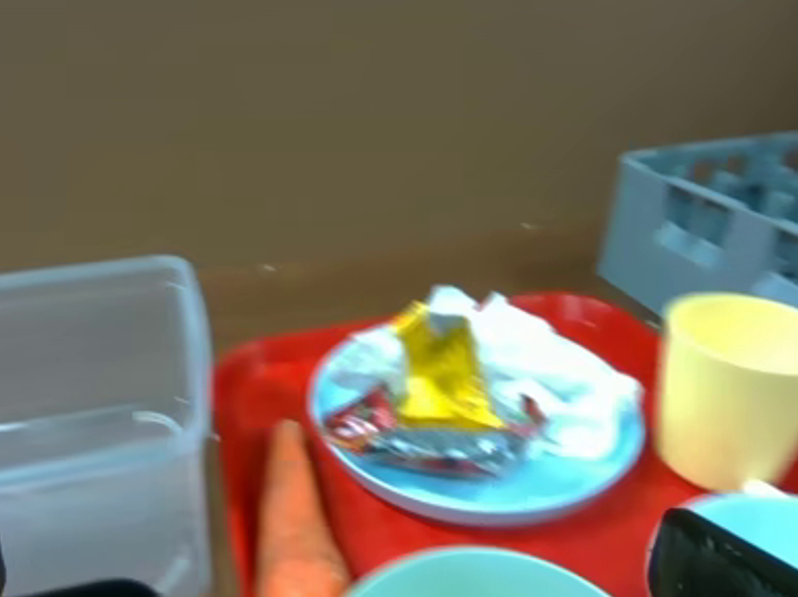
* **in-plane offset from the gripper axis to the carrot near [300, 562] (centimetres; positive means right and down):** -1.2, 13.7
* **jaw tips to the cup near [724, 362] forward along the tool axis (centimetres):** 18.9
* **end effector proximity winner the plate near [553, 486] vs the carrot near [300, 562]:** carrot
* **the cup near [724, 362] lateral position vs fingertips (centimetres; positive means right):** 17.8
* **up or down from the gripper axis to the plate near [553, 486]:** down
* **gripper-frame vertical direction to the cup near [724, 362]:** down
